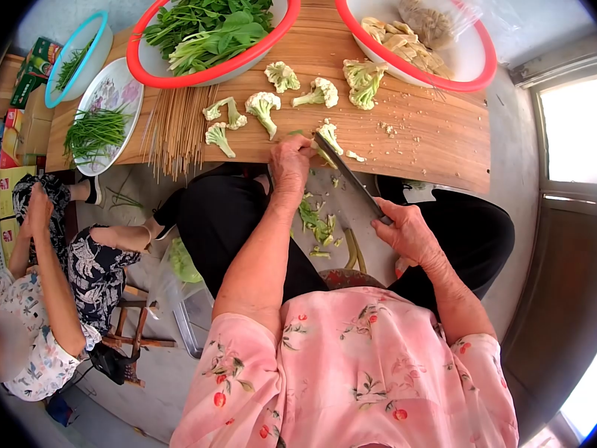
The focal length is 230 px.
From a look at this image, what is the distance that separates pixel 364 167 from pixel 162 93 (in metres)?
0.51

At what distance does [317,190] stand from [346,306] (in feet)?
1.58

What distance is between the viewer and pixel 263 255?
12.00 inches

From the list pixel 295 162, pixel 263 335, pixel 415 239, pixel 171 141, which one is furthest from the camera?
pixel 171 141

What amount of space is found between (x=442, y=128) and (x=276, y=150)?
0.37 meters

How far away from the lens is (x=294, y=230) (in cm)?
75.4

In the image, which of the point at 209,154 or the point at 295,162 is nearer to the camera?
the point at 295,162

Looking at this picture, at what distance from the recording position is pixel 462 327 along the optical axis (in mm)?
256

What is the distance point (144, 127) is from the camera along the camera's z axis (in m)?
0.44

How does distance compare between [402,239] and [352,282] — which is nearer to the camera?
[402,239]

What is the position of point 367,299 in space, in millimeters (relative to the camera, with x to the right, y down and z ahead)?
(99, 109, 306)

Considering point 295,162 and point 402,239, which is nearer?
point 402,239

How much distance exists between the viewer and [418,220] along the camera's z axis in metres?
0.30

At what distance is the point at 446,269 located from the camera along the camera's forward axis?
277mm

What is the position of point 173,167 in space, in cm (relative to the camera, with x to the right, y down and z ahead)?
(-27.5, -12.3, 43.9)

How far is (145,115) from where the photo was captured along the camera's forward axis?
43.5 centimetres

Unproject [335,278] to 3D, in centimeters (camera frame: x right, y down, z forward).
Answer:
(7.9, 11.8, 48.0)

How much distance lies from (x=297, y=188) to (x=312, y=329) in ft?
0.69

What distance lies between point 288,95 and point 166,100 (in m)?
0.29

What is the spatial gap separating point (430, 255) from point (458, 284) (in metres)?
0.07

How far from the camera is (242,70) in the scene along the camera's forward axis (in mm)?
386

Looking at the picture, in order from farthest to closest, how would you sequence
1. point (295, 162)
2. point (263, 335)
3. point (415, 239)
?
point (295, 162)
point (415, 239)
point (263, 335)

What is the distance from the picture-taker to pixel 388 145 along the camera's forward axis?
419mm
